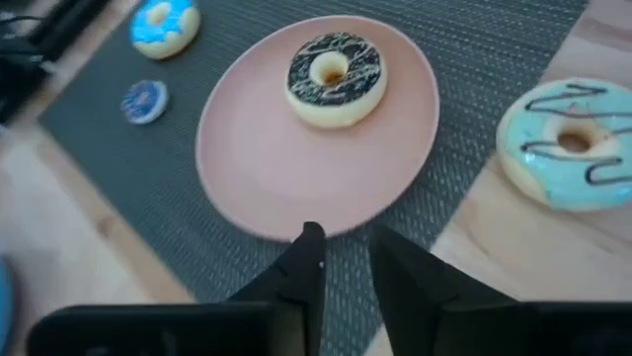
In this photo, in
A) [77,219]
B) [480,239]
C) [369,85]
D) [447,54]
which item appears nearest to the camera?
[480,239]

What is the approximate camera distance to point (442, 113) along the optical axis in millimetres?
247

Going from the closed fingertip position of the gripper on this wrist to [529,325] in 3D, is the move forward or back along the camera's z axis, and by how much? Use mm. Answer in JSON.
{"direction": "back", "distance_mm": 72}

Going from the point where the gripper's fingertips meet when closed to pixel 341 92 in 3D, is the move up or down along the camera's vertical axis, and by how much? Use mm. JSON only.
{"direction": "up", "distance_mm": 84}

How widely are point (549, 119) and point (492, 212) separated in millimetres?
66

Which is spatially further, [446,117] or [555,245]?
[446,117]

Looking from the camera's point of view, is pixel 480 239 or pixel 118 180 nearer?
pixel 480 239

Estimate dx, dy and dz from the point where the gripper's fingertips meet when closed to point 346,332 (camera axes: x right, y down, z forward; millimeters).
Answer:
(9, 82, 102)

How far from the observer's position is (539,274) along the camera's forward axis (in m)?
0.190

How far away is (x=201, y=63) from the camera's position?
360 mm

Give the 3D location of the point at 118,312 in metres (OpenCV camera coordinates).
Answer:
(-0.022, 0.015, 0.035)

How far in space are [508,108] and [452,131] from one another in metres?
0.041

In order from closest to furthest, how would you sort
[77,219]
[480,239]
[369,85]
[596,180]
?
[596,180]
[480,239]
[369,85]
[77,219]

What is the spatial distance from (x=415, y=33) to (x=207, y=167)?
0.706 ft

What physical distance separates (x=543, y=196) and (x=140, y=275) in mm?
312

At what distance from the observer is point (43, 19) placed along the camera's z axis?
0.484 metres

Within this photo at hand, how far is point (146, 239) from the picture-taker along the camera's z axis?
292 millimetres

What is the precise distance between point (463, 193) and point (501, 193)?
0.023 m

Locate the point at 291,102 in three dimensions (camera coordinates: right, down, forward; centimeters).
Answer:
(-2.0, -6.3, 25.9)

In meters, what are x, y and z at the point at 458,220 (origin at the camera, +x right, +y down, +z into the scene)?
(0.095, 0.027, 0.215)

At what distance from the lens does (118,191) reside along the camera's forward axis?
32.7cm

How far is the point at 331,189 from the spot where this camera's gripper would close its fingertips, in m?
0.136

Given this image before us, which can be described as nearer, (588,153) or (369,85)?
(588,153)

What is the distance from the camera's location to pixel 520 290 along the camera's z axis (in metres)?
0.190

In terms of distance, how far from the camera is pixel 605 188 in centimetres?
17.3

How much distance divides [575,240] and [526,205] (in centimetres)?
3.2

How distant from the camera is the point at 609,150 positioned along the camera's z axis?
0.577 feet
